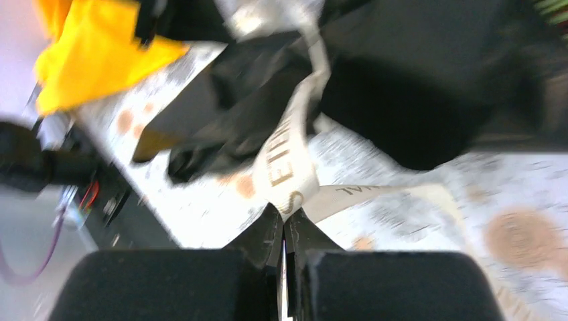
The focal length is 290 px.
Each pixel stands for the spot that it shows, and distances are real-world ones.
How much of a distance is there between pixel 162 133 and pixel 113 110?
0.597ft

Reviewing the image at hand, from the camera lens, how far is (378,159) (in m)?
0.276

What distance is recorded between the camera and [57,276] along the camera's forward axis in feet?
1.511

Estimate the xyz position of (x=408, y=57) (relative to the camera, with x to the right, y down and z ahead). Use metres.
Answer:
(0.078, -0.068, 0.184)

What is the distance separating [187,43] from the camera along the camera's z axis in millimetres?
292

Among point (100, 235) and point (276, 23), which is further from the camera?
point (100, 235)

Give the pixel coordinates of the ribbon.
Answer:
[289,175]

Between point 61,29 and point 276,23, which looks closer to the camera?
point 276,23

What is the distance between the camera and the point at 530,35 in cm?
18.3

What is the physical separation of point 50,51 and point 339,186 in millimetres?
525

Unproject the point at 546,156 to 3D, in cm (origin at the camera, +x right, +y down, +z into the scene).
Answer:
(19.7, -0.5, 21.6)

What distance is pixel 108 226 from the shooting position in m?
0.426

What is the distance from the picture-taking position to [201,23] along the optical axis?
0.896ft

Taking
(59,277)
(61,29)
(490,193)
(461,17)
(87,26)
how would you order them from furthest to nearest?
(61,29)
(59,277)
(87,26)
(490,193)
(461,17)

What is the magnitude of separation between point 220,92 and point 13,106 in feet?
1.897

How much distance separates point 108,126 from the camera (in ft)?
1.515

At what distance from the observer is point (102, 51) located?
1.328 ft

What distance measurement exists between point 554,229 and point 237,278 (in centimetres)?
26.9
